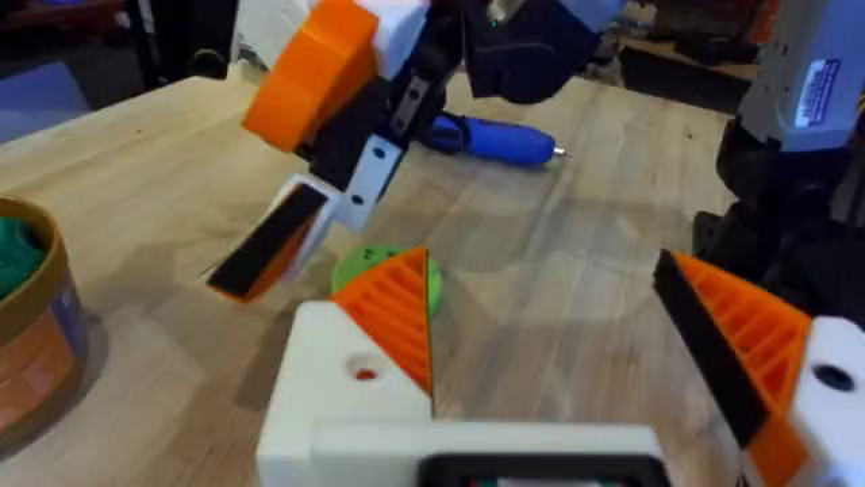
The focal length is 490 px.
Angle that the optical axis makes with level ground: 37 degrees
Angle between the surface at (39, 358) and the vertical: 6 degrees
